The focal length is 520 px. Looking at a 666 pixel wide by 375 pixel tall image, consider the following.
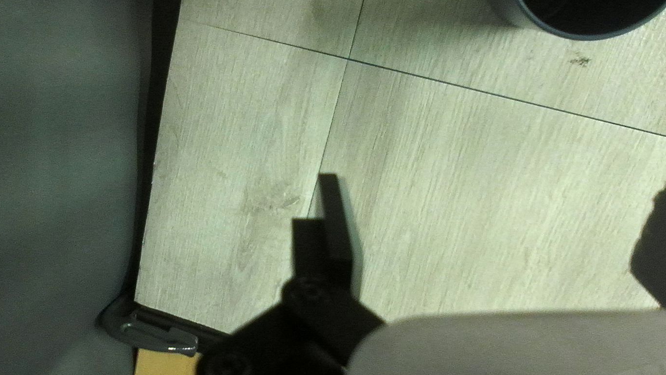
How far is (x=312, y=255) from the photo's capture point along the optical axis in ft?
0.402

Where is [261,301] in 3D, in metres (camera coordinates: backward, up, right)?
(-0.513, -0.112, -0.071)

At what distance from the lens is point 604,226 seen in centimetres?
45.6

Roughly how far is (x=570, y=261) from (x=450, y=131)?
151 mm

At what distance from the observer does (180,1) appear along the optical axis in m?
0.455

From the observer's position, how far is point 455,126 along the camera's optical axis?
1.481 ft

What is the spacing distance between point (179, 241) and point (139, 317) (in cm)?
9.1

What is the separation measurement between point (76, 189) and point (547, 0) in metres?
0.402

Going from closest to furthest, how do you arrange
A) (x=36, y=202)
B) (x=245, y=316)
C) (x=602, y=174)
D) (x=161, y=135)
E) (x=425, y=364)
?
(x=425, y=364), (x=36, y=202), (x=602, y=174), (x=161, y=135), (x=245, y=316)

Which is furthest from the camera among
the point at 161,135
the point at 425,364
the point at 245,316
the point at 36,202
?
the point at 245,316

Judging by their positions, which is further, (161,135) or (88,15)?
(161,135)

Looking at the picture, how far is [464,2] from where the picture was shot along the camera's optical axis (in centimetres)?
42.8

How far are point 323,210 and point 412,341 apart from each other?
0.054 metres

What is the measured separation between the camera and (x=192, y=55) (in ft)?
1.523

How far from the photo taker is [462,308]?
489 mm

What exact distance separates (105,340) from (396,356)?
512 millimetres

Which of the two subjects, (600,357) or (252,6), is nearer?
(600,357)

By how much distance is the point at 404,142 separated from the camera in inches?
18.09

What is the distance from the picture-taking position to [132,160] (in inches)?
19.27

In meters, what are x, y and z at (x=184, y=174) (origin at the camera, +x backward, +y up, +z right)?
(-0.492, 0.012, -0.142)

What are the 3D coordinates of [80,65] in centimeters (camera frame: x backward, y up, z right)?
(-40.2, 9.7, -20.0)

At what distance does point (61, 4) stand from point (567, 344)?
405 mm

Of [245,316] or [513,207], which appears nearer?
[513,207]
